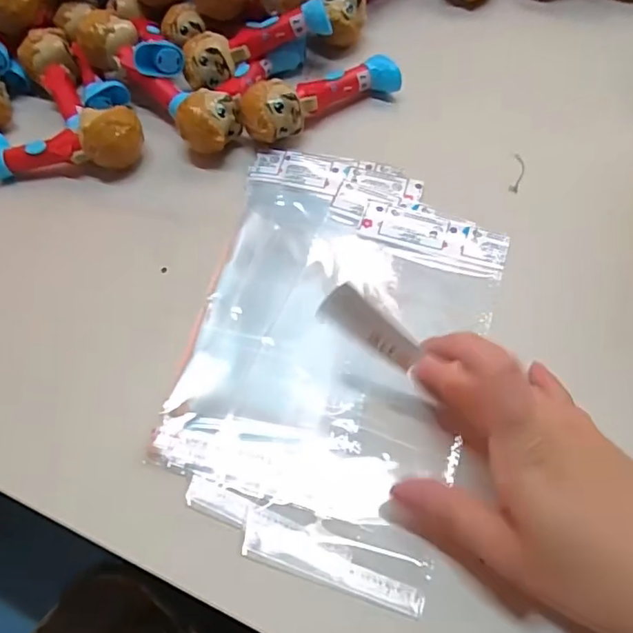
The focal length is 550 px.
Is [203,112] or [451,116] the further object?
[451,116]

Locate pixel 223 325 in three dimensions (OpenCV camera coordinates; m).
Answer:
(-0.059, 0.006, 0.349)

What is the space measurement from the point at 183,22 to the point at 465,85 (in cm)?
24.4

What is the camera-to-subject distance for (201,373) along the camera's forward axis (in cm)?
33.2

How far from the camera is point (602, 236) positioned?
36.0cm

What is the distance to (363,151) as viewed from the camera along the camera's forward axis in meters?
0.415

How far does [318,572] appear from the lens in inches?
10.55

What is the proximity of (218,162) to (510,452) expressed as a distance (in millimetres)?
309

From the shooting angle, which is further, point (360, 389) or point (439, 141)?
point (439, 141)

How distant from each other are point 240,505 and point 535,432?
0.153m

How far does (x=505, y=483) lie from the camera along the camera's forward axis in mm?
235

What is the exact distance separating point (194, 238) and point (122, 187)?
0.287 feet

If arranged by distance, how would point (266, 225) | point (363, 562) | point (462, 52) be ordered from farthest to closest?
point (462, 52) → point (266, 225) → point (363, 562)

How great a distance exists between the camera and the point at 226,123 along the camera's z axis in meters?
0.408

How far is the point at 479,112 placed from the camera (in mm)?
435

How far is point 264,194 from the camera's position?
399 mm

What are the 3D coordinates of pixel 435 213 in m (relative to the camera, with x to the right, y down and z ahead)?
(0.082, -0.071, 0.379)

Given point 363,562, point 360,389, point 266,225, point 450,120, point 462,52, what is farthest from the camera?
point 462,52

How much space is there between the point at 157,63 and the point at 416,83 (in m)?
0.212

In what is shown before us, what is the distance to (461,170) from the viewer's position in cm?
39.9

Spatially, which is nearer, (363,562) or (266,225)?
(363,562)

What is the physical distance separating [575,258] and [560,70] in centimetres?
19.1

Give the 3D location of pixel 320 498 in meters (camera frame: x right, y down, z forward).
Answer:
(0.002, 0.097, 0.292)
